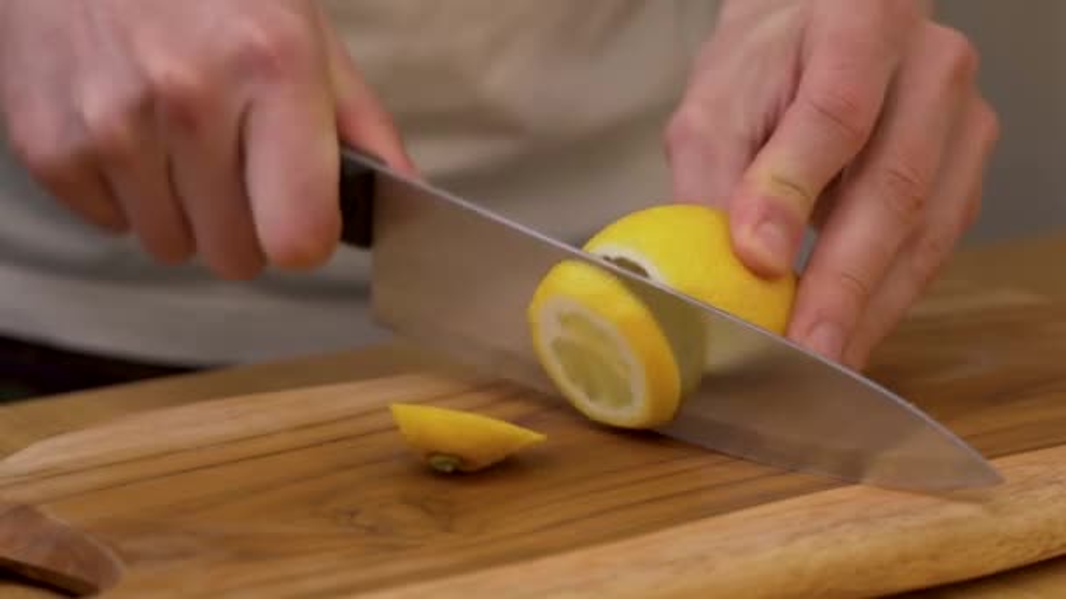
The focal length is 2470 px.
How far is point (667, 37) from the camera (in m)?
1.00
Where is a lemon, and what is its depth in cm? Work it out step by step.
Pixel: (640, 323)
Edge pixels: (553, 379), (731, 253)
Span in pixels = sqrt((731 - 553)^2 + (379 - 253)^2) = 218 px
True span ≈ 6.6 cm
Distance = focal length * true span / span in pixels = 2470 * 6.6 / 218 = 74.8 cm
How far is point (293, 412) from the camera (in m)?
0.78
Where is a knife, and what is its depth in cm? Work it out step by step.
Pixel: (740, 382)
Edge pixels: (346, 219), (998, 482)
Span in pixels = sqrt((998 - 346)^2 + (482 - 219)^2) = 703 px
True span ≈ 21.6 cm
Distance = focal length * true span / span in pixels = 2470 * 21.6 / 703 = 75.9 cm
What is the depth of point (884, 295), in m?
0.81
